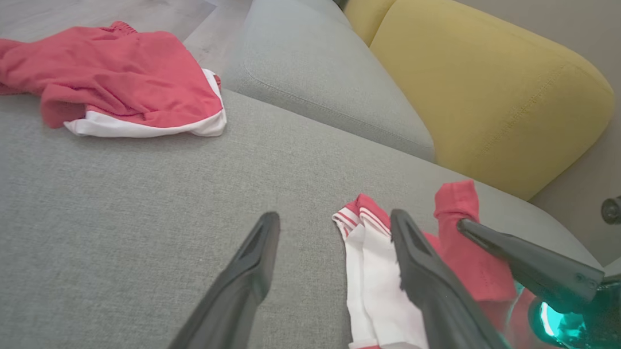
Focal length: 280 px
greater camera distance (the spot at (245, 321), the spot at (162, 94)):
The spot at (162, 94)
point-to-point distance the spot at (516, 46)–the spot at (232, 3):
231 cm
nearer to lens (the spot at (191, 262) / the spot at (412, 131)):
The spot at (191, 262)
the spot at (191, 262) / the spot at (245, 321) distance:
14 cm
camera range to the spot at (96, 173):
22 cm
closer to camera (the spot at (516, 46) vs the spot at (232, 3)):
The spot at (516, 46)
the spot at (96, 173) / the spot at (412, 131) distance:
66 cm
